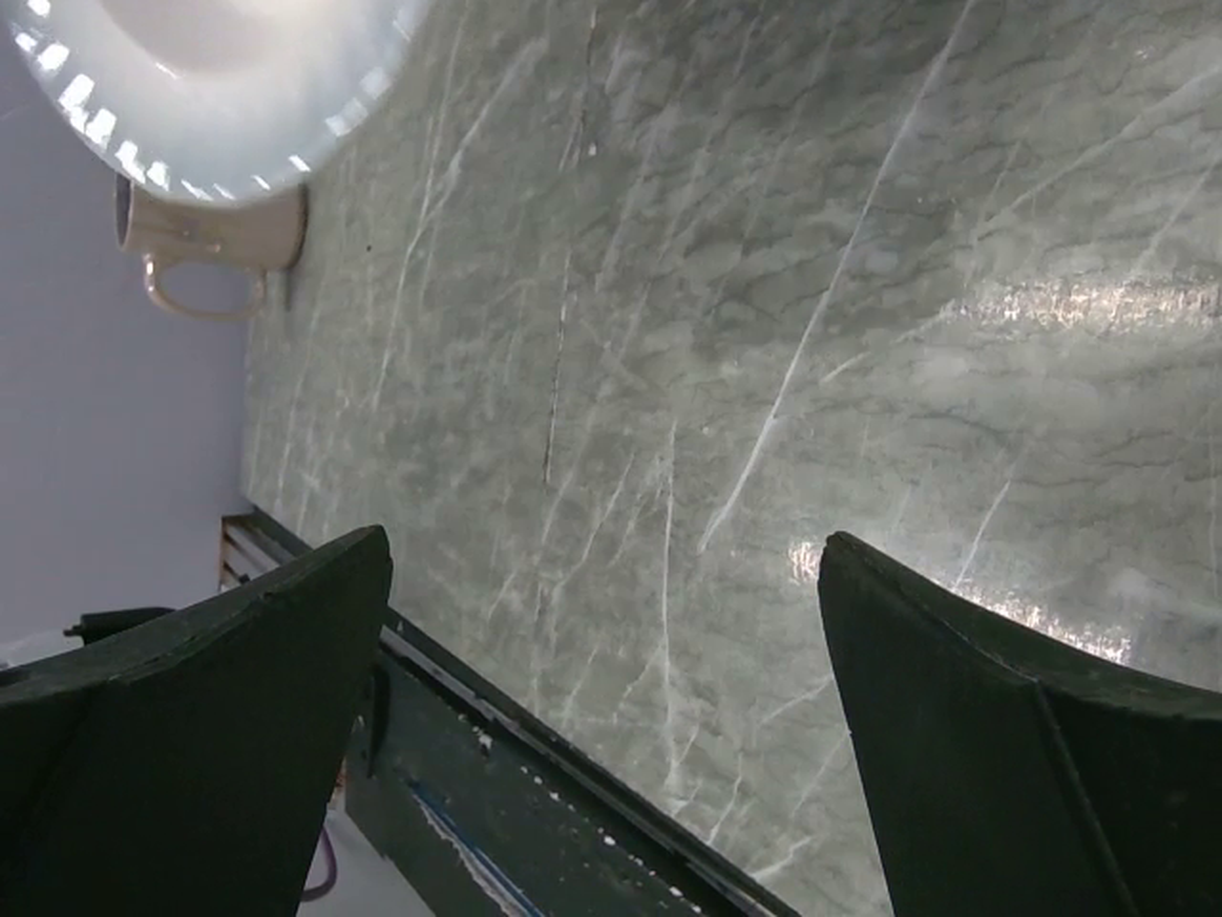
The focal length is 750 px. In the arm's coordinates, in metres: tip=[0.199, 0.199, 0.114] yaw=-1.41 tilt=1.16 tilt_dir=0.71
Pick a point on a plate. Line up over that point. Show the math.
Plate: pixel (210, 100)
Going straight down, the gripper lands at: (890, 524)
Gap right in the image: about -0.086 m
Gap up in the image: about 0.107 m
Image right, in the arm's axes = (cos(yaw), sin(yaw)) = (cos(-1.41), sin(-1.41)) = (0.160, -0.987)
Image up, in the arm's axes = (-sin(yaw), cos(yaw)) = (0.987, 0.160)
Move = gap right * image right + gap up * image up = -0.086 * (0.160, -0.987) + 0.107 * (0.987, 0.160) = (0.092, 0.102) m
Target = tip + move = (0.199, 0.199) + (0.092, 0.102) = (0.291, 0.301) m
Length of the move = sqrt(0.092^2 + 0.102^2) = 0.137 m
Lined up already (within 0.02 m)? 0.137 >= 0.02, so no
